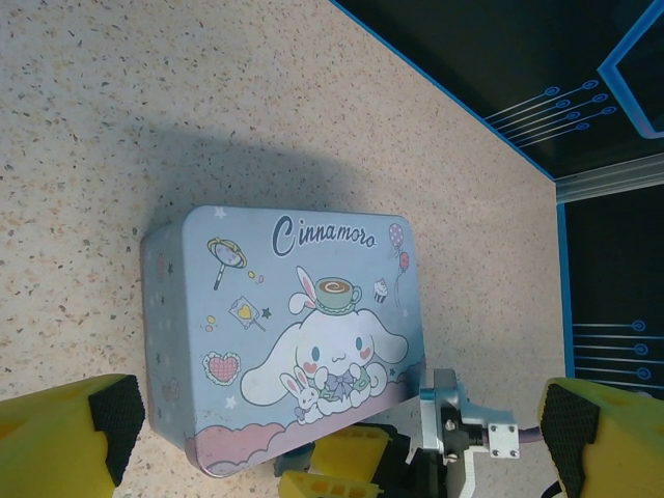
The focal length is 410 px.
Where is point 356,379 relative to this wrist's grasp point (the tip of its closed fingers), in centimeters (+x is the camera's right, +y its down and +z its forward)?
(1.4, 4.6, 15.4)

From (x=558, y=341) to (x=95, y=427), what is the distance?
2.320 ft

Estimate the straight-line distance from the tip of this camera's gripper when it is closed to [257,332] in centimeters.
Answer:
12.1

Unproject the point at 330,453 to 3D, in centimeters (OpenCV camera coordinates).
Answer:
(-0.1, 14.8, 28.9)

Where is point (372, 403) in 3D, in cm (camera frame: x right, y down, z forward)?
(2.6, 9.7, 25.3)

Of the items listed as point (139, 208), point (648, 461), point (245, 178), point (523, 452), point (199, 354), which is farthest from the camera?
point (523, 452)

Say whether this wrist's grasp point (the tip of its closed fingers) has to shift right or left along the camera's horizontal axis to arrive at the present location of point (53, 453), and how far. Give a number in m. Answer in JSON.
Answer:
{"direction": "left", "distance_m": 0.048}

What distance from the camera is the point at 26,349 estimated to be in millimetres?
203

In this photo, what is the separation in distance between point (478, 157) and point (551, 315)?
290 mm

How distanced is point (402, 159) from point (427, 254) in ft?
0.351

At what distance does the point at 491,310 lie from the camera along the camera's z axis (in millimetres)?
515

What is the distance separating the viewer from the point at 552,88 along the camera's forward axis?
1.714ft

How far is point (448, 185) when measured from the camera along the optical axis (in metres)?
0.487

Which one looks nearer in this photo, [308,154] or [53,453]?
[53,453]

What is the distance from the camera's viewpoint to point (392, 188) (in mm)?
415

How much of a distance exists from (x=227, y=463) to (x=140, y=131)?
202 millimetres

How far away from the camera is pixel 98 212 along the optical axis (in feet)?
0.766

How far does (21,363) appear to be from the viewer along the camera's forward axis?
0.201 meters

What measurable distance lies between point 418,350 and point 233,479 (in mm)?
152

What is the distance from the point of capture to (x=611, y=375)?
2.141ft

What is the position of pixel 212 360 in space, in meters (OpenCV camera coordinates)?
(-0.056, 0.053, 0.189)

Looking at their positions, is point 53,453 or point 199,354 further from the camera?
point 199,354

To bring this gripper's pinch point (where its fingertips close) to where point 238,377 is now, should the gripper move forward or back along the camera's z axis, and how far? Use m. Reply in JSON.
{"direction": "forward", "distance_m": 0.104}

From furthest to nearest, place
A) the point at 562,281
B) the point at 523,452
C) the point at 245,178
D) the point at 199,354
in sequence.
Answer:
the point at 562,281 > the point at 523,452 > the point at 245,178 > the point at 199,354

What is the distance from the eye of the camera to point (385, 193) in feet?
1.334

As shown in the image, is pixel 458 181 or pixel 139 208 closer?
pixel 139 208

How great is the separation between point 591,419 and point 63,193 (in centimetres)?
25.5
